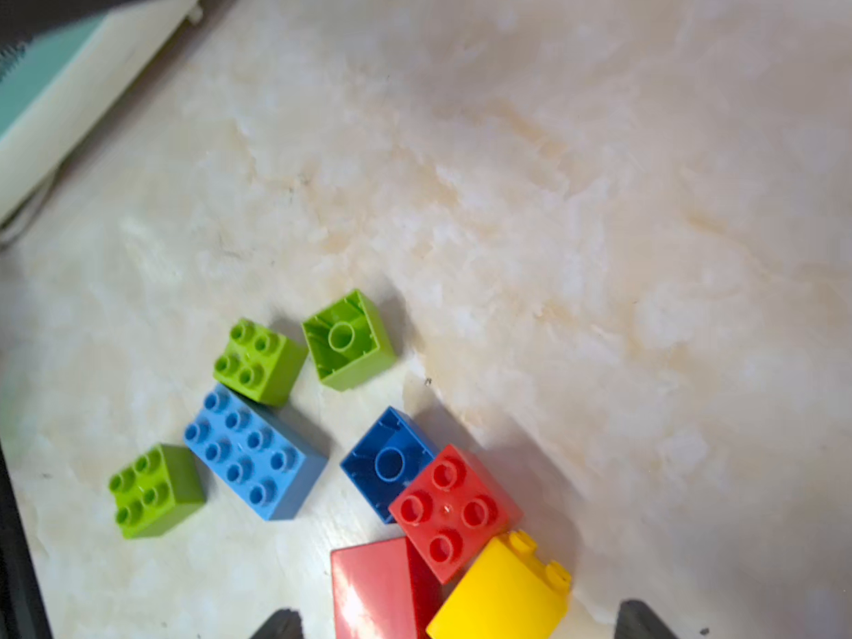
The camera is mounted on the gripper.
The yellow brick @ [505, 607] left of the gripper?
nope

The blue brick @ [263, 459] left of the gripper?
yep

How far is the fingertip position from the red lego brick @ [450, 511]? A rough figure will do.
0.06 m

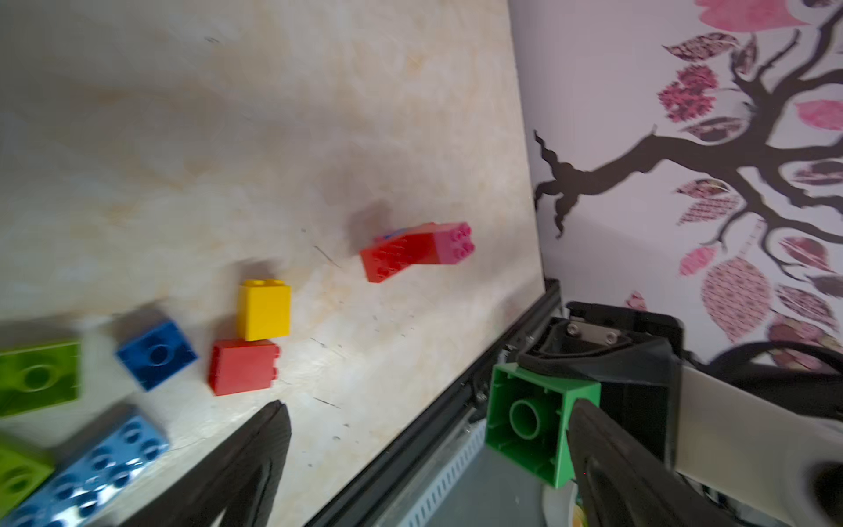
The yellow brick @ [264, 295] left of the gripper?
yep

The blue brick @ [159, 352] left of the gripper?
yep

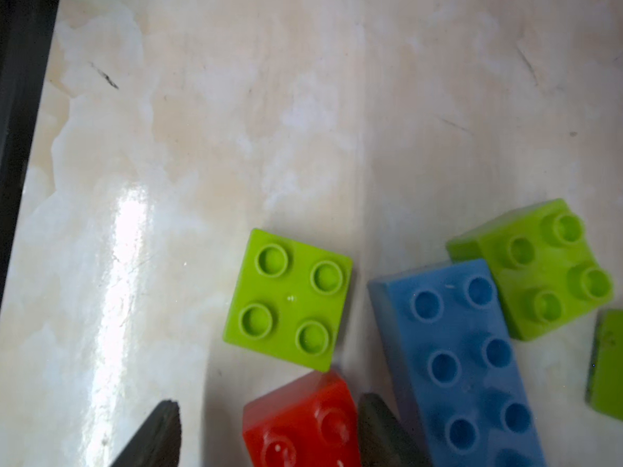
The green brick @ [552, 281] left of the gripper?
nope

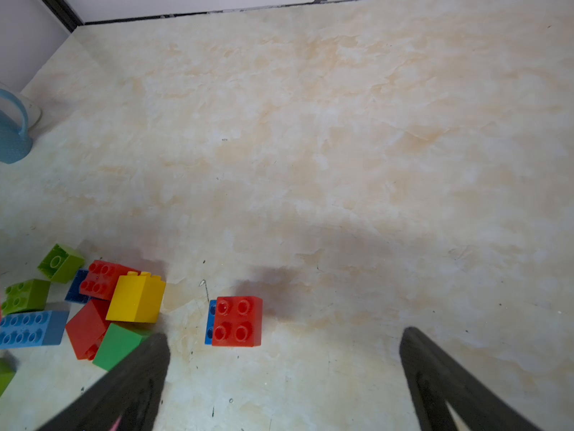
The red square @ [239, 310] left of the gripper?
yep

